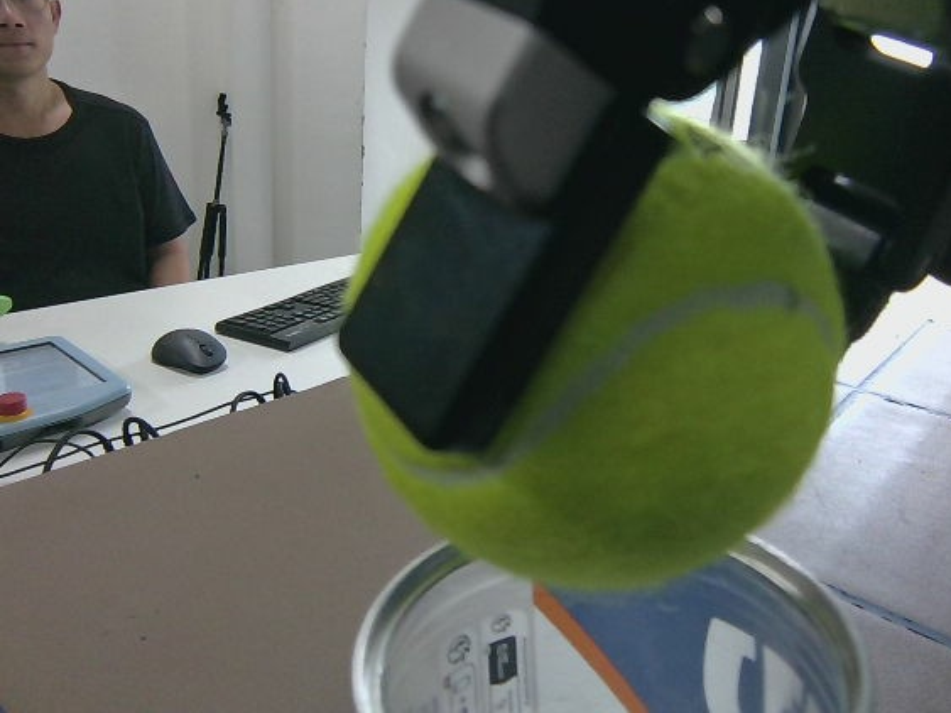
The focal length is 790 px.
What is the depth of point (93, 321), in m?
1.155
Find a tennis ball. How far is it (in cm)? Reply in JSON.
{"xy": [669, 418], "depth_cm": 10.9}
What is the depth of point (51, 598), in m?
0.456
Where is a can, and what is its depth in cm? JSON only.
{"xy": [745, 636], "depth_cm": 15.9}
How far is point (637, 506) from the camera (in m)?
0.111
